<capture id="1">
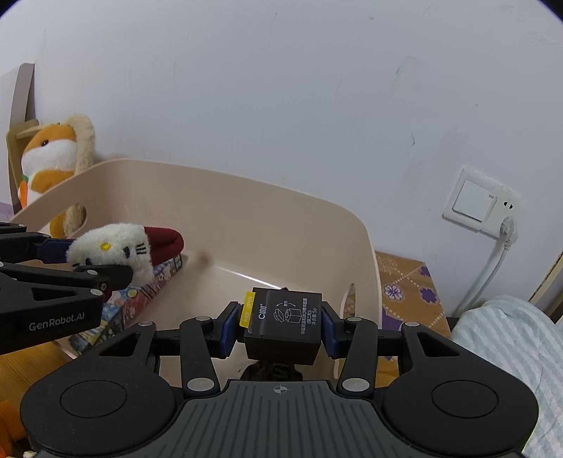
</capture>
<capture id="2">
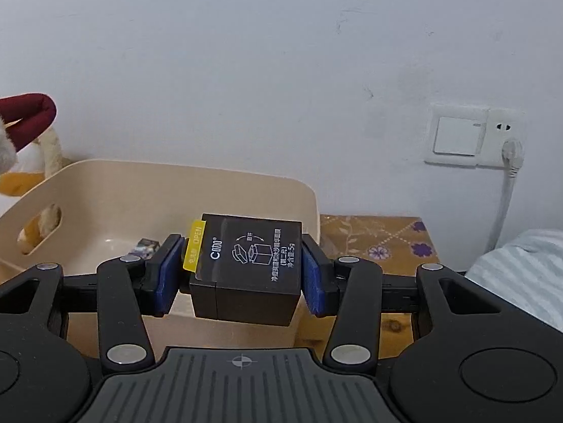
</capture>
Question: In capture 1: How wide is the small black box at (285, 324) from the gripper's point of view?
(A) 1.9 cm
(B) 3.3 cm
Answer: B

